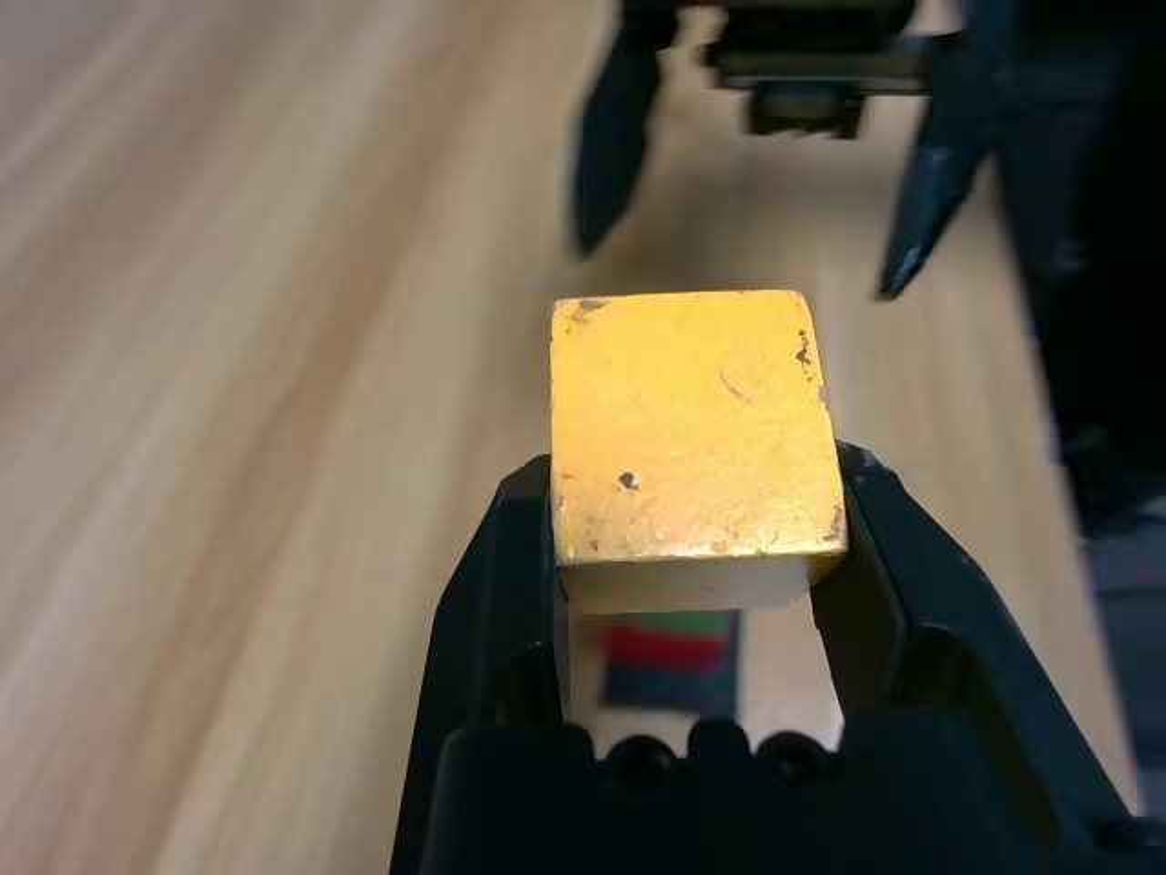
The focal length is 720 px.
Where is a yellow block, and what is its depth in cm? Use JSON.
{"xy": [695, 436], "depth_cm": 10.6}
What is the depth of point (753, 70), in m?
0.207
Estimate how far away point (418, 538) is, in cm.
28.3
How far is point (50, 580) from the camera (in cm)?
27.6
